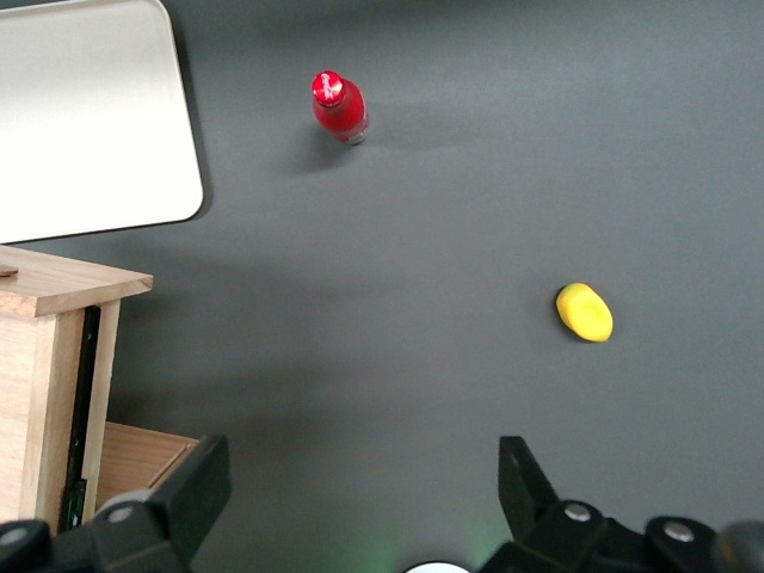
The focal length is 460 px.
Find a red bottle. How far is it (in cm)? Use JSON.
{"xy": [338, 98], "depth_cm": 39.7}
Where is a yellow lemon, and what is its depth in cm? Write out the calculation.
Position in the image: (585, 313)
Edge pixels: (562, 290), (609, 337)
Span in pixels = sqrt((609 - 562)^2 + (337 - 290)^2) = 66 px
Actual span: about 8.3 cm
Distance from the camera = focal length * actual span / span in pixels = 460 * 8.3 / 66 = 57.8 cm
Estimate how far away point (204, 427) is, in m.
0.652
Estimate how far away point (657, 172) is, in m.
0.583
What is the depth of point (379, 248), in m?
0.603
